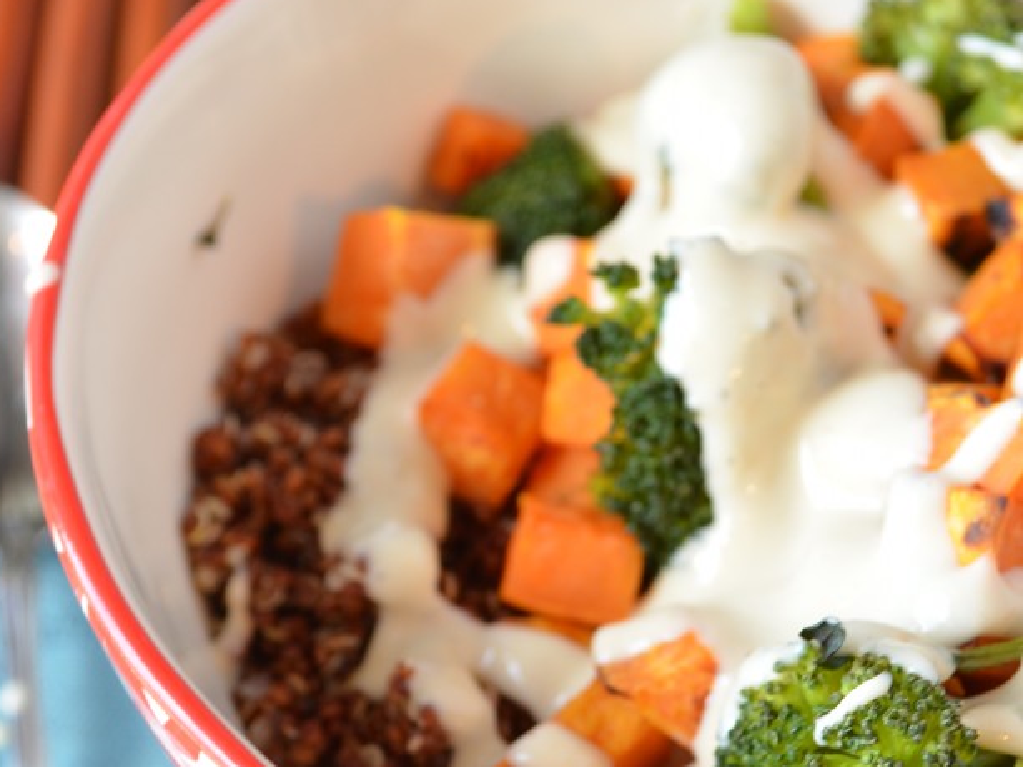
the green broccoli at pixel 644,413 distance from lens - 37.4 centimetres.
depth to the orange sweet potato at pixel 393,265 - 41.0 centimetres.
the surface at 554,684 observed depth - 37.8 centimetres.
depth to the surface at 481,371 - 39.7 centimetres.
the surface at 636,323 distance to camera - 38.0 centimetres.
distance from camera to the surface at 744,573 - 37.1 centimetres.
straight-line distance the green broccoli at pixel 644,413 to the orange sweet potato at pixel 393,265 - 5.3 centimetres.
